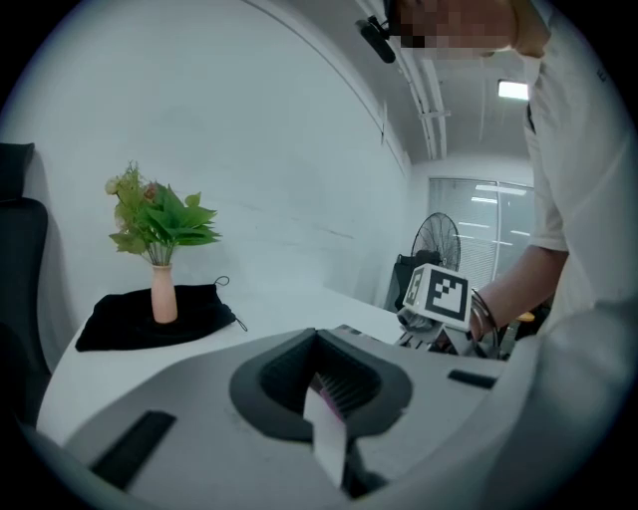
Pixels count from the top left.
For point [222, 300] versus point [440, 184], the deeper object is point [440, 184].
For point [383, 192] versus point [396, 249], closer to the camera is point [383, 192].
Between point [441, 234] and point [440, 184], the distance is 1.11 metres.
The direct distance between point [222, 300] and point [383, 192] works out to 1.43 metres.
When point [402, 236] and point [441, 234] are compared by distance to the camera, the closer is point [441, 234].
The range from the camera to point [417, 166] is 1.99 metres.
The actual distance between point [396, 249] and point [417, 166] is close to 1.50 metres.
